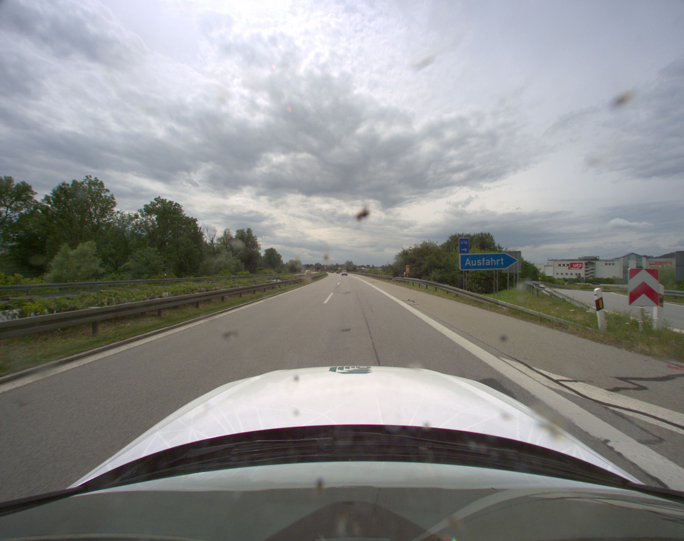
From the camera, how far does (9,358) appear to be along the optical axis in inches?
170

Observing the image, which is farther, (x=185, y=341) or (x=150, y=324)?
(x=150, y=324)

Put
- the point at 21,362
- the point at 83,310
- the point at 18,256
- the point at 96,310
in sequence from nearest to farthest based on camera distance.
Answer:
the point at 21,362
the point at 96,310
the point at 83,310
the point at 18,256

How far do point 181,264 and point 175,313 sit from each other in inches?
2722

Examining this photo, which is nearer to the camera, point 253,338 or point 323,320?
point 253,338

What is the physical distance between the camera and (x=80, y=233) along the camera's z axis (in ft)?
141

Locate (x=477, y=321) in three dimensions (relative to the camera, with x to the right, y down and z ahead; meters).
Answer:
(3.71, 1.47, 7.24)

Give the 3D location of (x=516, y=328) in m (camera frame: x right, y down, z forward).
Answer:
(4.17, 1.45, 6.28)

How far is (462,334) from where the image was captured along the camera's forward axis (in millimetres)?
5836

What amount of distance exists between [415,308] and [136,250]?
241 feet

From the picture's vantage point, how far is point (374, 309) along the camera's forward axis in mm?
10224

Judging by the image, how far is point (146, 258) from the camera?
51.0 meters

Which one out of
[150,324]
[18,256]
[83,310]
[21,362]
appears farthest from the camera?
[18,256]

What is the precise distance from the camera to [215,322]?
8.19 meters

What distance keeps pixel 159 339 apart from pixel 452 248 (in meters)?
38.2

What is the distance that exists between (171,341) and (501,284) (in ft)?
102

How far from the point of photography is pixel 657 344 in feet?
14.6

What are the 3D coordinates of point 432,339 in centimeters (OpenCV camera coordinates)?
(183, 150, 549)

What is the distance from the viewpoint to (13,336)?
14.1 ft

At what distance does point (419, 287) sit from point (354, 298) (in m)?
8.57

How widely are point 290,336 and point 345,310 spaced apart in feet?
14.0

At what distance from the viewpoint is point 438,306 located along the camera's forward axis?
10466 mm

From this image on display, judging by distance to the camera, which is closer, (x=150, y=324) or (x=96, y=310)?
(x=96, y=310)
